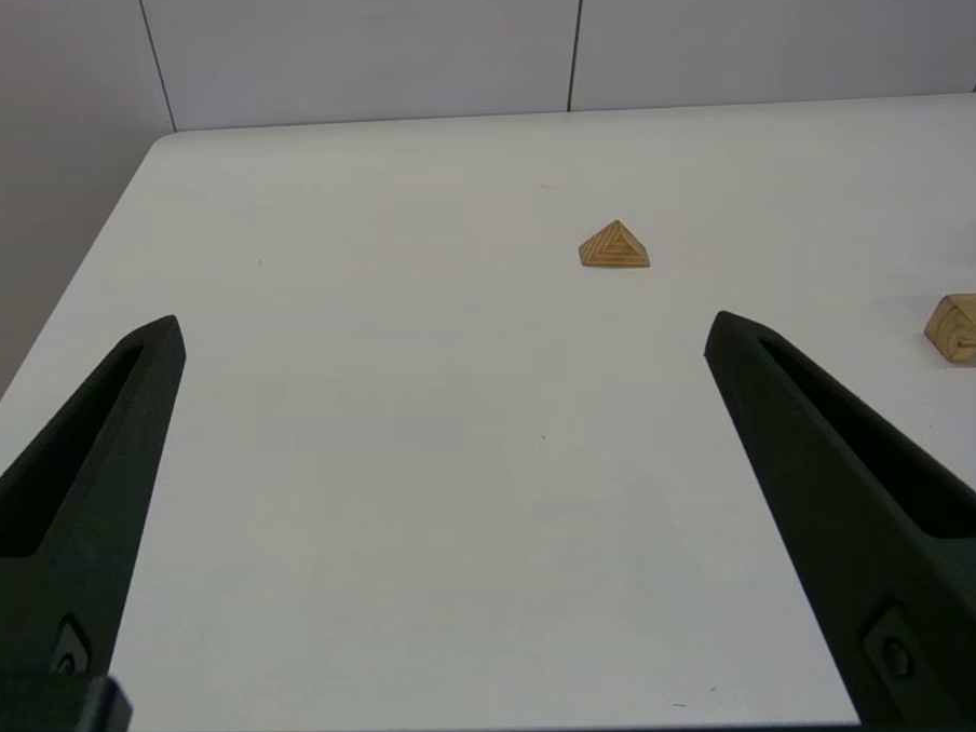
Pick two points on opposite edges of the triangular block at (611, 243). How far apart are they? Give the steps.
Real size ≈ 4.0 cm
Opposite edges: (583, 243), (640, 243)
Apparent size = 640 − 583 = 57 px
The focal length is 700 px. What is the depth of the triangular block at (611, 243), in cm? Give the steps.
Depth = focal length × real size / apparent size = 700 × 4.0 / 57 = 49.1 cm
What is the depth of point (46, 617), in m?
0.07
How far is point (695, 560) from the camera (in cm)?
31.9
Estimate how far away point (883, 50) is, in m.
0.66
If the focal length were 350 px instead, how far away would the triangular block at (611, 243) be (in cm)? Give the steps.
Depth = focal length × real size / apparent size = 350 × 4.0 / 57 = 24.6 cm
